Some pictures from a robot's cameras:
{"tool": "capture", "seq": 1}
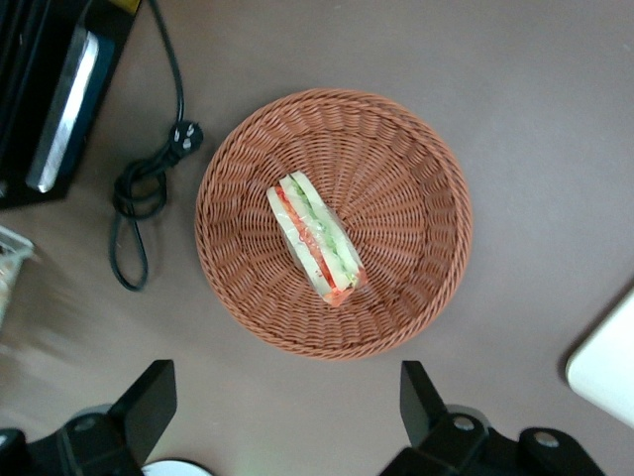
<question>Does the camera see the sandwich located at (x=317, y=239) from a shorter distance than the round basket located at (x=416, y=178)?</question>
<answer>Yes.</answer>
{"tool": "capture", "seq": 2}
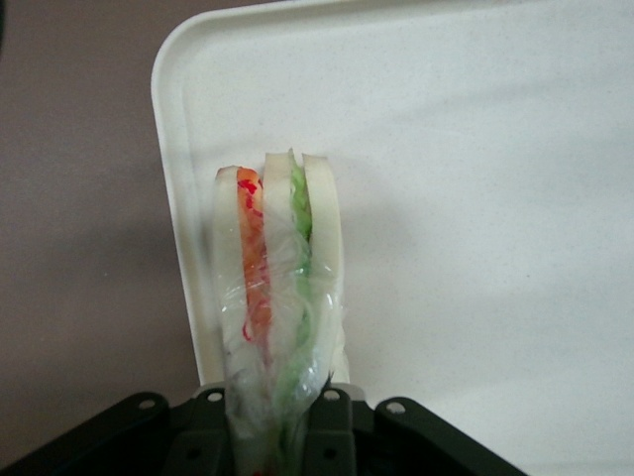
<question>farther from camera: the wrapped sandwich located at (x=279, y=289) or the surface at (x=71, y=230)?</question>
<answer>surface at (x=71, y=230)</answer>
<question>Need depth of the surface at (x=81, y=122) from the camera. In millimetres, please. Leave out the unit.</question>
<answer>197</answer>
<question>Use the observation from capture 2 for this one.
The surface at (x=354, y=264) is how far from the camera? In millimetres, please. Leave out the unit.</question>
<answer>198</answer>
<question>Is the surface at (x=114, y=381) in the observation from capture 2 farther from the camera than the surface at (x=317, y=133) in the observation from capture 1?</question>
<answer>No.</answer>
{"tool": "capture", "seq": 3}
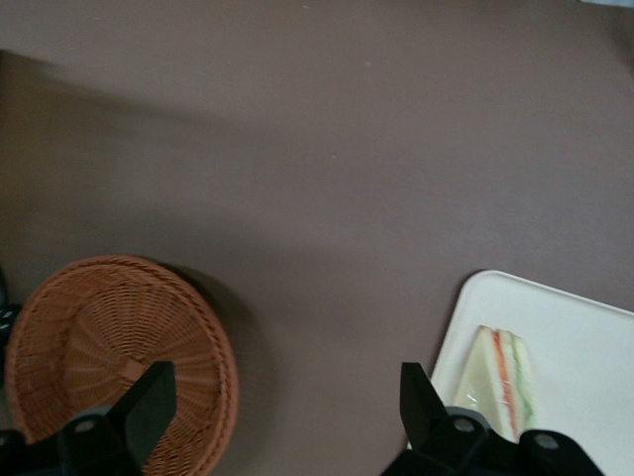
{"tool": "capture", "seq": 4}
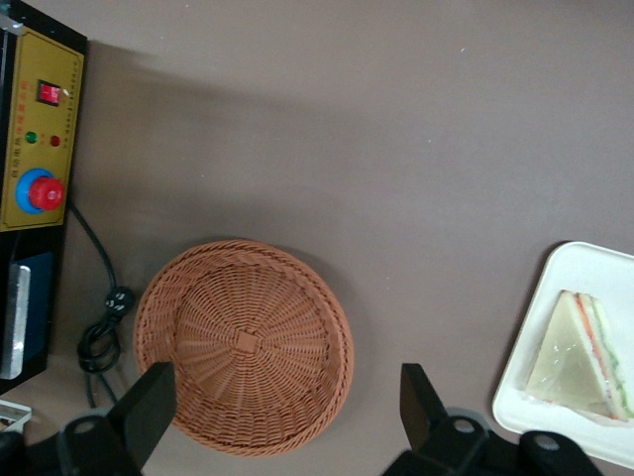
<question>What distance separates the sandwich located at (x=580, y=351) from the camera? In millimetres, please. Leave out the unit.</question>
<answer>447</answer>
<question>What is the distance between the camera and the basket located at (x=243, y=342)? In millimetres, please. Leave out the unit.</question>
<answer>529</answer>
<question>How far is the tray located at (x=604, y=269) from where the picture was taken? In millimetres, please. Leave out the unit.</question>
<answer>474</answer>
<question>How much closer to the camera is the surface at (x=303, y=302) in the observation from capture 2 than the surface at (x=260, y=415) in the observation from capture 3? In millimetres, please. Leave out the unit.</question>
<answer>335</answer>
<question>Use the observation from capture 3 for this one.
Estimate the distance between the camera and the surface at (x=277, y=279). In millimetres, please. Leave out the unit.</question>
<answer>463</answer>
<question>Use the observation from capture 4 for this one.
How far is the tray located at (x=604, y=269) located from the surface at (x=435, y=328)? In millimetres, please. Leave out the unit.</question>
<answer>219</answer>
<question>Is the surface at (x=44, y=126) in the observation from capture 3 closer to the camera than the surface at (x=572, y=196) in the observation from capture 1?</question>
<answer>No.</answer>
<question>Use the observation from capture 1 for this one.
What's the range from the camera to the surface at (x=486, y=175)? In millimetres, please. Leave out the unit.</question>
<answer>433</answer>
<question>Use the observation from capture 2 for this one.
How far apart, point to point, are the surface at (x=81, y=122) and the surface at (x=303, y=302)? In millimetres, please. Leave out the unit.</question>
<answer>156</answer>
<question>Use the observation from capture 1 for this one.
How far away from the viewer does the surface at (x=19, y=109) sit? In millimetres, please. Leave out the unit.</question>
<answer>329</answer>
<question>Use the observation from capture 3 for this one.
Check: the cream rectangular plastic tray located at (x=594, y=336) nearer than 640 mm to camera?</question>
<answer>Yes.</answer>
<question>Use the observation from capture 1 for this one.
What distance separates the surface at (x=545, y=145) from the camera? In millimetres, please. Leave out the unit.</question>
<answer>421</answer>
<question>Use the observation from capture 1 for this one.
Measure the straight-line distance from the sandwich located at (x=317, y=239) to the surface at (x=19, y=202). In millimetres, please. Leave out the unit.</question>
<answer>311</answer>
